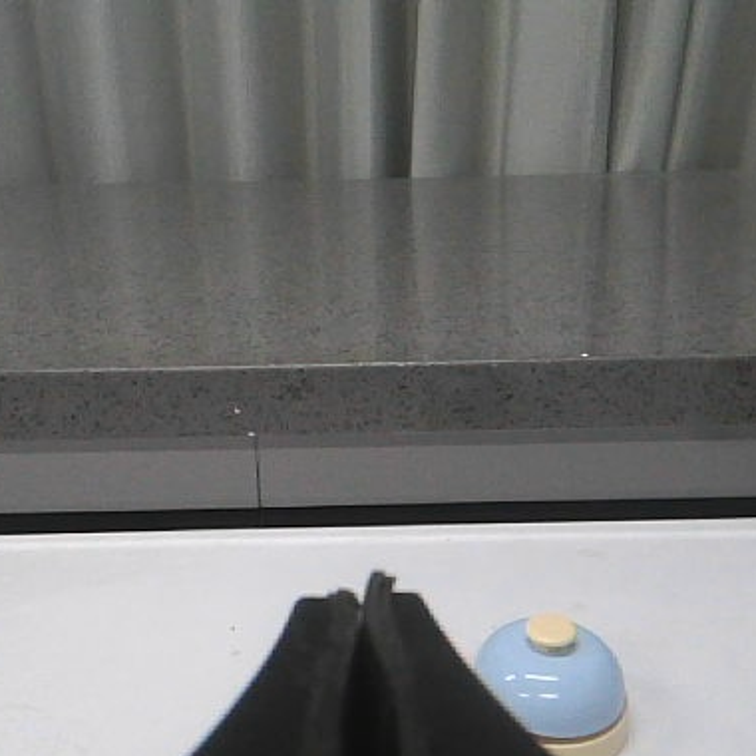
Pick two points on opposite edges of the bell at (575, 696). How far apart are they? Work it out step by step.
Real size ≈ 6.2 cm
Opposite edges: (508, 624), (621, 746)
Apparent size = √((621 - 508)² + (746 - 624)²) = 166 px
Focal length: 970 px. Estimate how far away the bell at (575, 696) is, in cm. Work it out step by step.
Distance from the camera = focal length · real size / apparent size = 970 · 6.2 / 166 = 36.2 cm
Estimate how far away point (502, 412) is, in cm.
51.3
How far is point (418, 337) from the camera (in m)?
0.545
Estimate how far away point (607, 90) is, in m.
1.057
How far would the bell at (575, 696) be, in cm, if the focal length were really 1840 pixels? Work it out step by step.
Distance from the camera = focal length · real size / apparent size = 1840 · 6.2 / 166 = 68.7 cm
